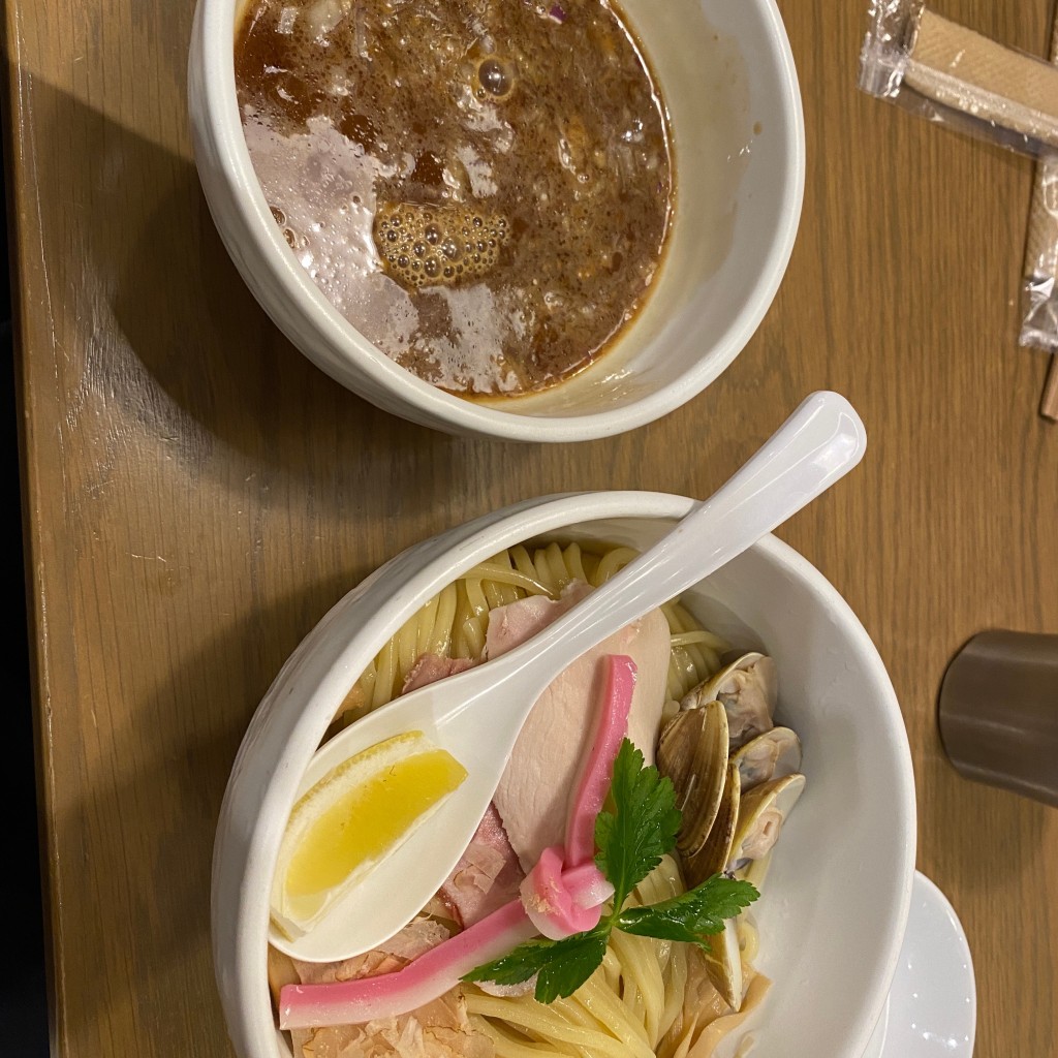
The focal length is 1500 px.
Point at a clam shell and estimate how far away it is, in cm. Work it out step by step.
Location: (695, 769)
Edges: (692, 854), (697, 707)
Span in the image = sqrt((697 - 692)**2 + (854 - 707)**2) = 147 px
True span ~ 3.5 cm
Distance from the camera = focal length * true span / span in the image = 1500 * 3.5 / 147 = 35.7 cm
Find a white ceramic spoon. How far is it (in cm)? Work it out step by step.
Location: (536, 662)
Edges: (274, 941), (845, 400)
Span in the image = sqrt((845 - 274)**2 + (941 - 400)**2) = 787 px
True span ~ 17.0 cm
Distance from the camera = focal length * true span / span in the image = 1500 * 17.0 / 787 = 32.4 cm
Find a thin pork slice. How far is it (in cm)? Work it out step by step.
Location: (568, 718)
Edges: (522, 865), (587, 589)
Span in the image = sqrt((587 - 522)**2 + (865 - 589)**2) = 284 px
True span ~ 6.5 cm
Distance from the camera = focal length * true span / span in the image = 1500 * 6.5 / 284 = 34.3 cm
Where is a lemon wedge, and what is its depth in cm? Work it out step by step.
Location: (356, 825)
Edges: (272, 918), (433, 746)
Span in the image = sqrt((433 - 272)**2 + (918 - 746)**2) = 236 px
True span ~ 4.9 cm
Distance from the camera = focal length * true span / span in the image = 1500 * 4.9 / 236 = 31.1 cm
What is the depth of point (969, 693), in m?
0.431
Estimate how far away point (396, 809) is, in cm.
31.7
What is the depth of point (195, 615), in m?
0.352
